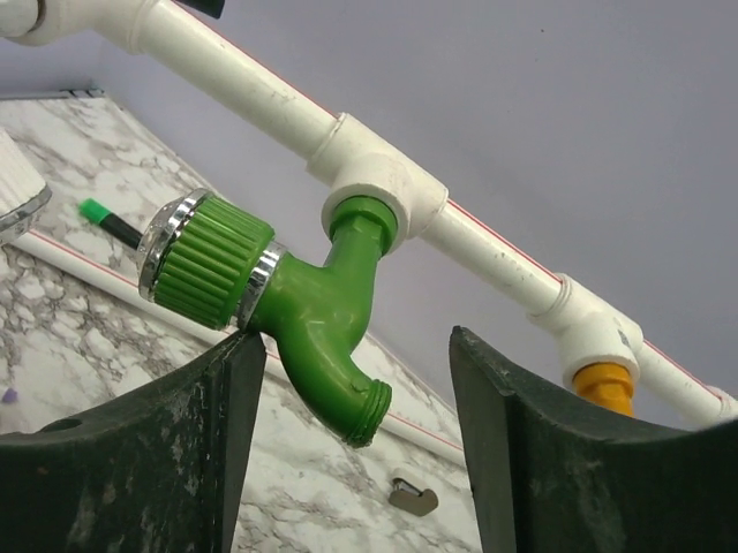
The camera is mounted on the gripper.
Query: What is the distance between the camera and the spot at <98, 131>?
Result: 700mm
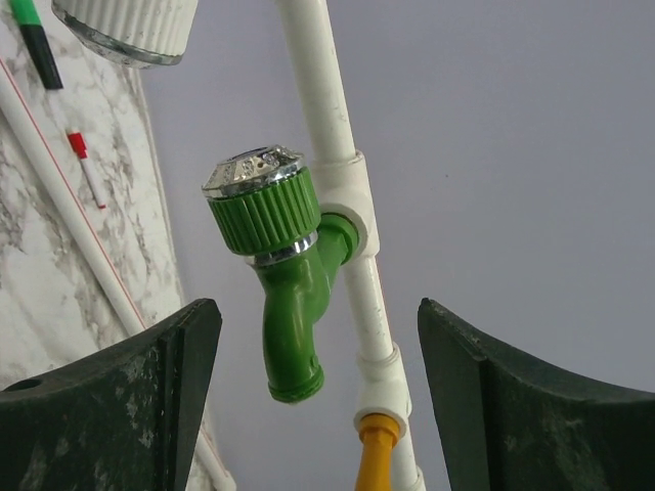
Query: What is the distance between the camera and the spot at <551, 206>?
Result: 598mm
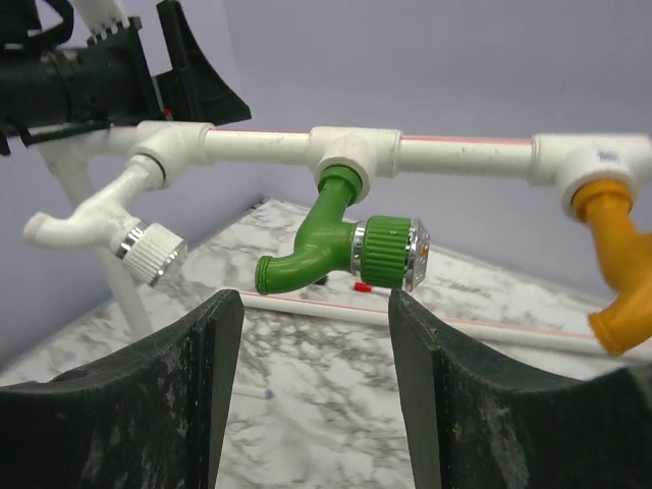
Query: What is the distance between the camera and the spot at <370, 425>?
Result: 515mm
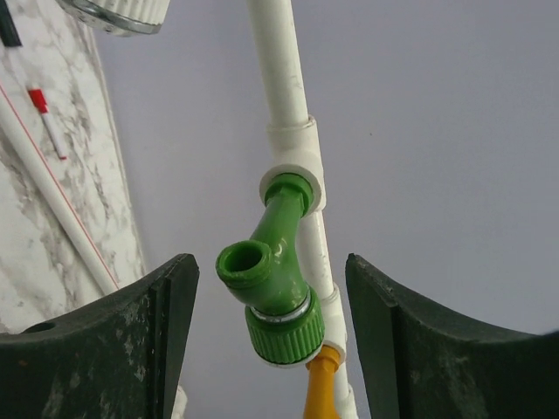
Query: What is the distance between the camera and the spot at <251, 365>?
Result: 750mm
